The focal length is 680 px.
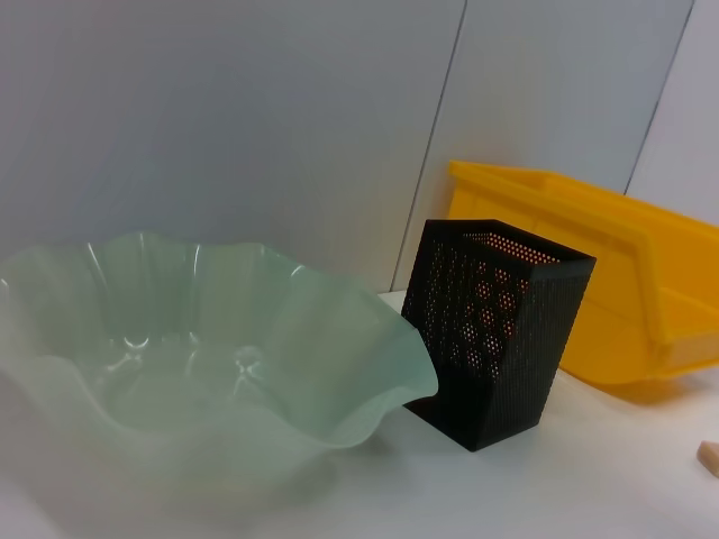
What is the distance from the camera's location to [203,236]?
44.2 centimetres

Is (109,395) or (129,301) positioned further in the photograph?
(129,301)

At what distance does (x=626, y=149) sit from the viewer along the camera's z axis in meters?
0.81

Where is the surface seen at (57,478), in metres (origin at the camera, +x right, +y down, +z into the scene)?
(-0.121, 0.085, 0.284)

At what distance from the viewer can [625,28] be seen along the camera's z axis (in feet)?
2.29

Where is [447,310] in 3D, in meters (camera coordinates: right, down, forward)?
(0.053, 0.021, 0.376)

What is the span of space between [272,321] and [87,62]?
176mm

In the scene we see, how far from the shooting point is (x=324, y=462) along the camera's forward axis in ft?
1.09

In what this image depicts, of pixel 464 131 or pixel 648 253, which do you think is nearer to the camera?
pixel 648 253

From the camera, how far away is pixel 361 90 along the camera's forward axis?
486 mm

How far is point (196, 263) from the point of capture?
0.42 m

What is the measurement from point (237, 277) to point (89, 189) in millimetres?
100

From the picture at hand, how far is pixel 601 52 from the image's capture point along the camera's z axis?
684 millimetres

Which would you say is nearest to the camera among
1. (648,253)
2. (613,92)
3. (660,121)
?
(648,253)

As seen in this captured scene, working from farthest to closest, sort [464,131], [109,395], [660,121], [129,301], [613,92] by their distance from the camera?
[660,121] → [613,92] → [464,131] → [129,301] → [109,395]

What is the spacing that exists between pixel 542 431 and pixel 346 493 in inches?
6.03

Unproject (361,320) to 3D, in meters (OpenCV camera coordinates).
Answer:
(0.005, 0.028, 0.398)

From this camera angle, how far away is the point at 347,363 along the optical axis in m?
0.38

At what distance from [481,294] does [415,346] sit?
4.5cm

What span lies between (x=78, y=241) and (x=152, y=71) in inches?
4.10

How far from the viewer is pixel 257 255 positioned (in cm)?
43.3

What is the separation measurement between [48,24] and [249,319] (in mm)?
192

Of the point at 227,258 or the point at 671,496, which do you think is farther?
the point at 227,258
